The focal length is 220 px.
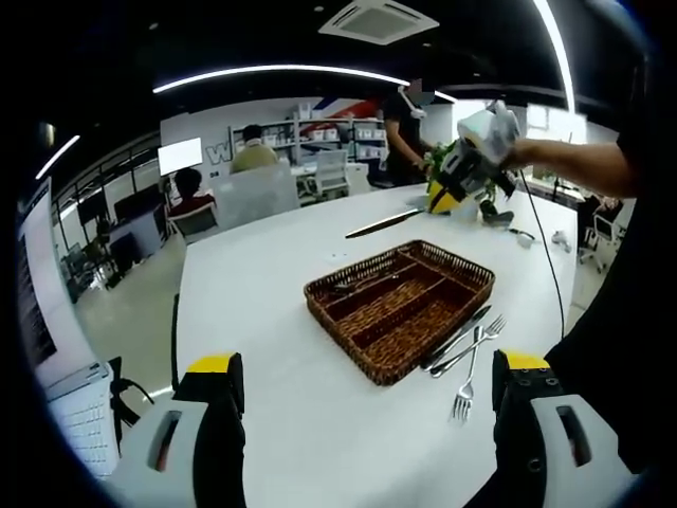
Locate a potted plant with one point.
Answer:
(434,165)

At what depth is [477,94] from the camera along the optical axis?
376.8cm

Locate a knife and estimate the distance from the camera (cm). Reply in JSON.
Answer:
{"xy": [455, 337], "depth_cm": 35.9}

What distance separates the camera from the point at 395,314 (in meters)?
0.385

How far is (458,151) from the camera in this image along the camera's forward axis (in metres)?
0.293

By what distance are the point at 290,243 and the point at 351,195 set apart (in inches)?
98.11

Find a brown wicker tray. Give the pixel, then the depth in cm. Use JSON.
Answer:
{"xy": [344, 333], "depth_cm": 32.6}

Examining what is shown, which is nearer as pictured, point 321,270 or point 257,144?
point 321,270

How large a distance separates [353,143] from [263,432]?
4.491m

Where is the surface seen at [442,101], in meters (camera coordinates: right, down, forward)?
(2.234, -4.287, 4.560)

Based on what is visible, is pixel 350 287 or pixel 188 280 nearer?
pixel 350 287

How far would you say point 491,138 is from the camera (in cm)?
21.5

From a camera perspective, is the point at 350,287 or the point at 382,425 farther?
the point at 350,287

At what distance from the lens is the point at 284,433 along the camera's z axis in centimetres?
21.8

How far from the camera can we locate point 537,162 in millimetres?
252

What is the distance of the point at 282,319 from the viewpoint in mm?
420

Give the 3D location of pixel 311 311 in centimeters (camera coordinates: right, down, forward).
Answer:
(-9.4, 9.9, 42.5)

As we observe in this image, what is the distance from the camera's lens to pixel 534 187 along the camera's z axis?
234.1cm

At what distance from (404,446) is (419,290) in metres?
0.329

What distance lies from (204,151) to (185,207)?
12.513 ft
